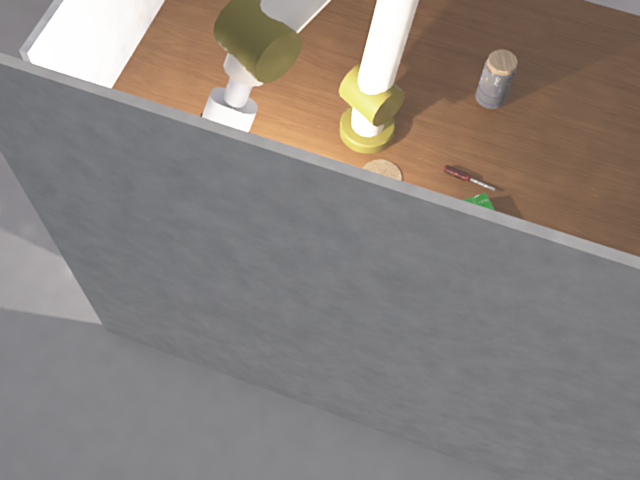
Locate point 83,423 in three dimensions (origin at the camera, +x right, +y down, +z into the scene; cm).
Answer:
(-71.6, 55.6, 243.3)

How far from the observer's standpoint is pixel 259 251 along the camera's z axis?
162.7 centimetres

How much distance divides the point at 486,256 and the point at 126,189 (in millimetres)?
724

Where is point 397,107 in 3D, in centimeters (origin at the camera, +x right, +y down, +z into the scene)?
(17.8, -30.3, 184.0)

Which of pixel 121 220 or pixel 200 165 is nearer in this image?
pixel 200 165

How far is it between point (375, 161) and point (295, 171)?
0.638m

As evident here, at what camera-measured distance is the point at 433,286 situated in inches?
58.53

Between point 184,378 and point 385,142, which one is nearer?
point 385,142

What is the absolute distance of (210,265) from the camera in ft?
5.852

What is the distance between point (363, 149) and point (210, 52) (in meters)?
0.491

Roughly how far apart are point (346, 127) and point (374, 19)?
13.41 inches

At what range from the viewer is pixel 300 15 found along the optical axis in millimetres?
1320

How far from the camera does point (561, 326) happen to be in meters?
1.444

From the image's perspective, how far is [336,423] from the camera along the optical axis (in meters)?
2.453

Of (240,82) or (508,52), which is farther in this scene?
(508,52)

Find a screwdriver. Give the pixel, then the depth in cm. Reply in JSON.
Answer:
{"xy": [463, 176], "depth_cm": 188.9}

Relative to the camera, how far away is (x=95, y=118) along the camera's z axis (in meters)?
1.392

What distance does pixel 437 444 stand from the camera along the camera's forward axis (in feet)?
7.720
